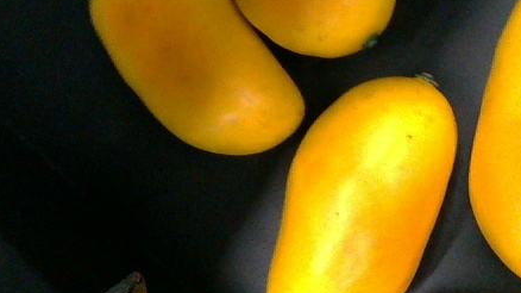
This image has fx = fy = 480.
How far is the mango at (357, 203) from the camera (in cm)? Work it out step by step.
Real size ≈ 6.1 cm
Endpoints: (286, 182), (432, 227)
Size in pixels = √((432 − 286)² + (227 − 182)²) = 153 px
Depth = focal length × real size ÷ size in pixels = 480 × 6.1 ÷ 153 = 19.1 cm
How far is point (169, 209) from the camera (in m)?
0.262
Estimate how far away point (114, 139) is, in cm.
27.3
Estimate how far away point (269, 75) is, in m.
0.207
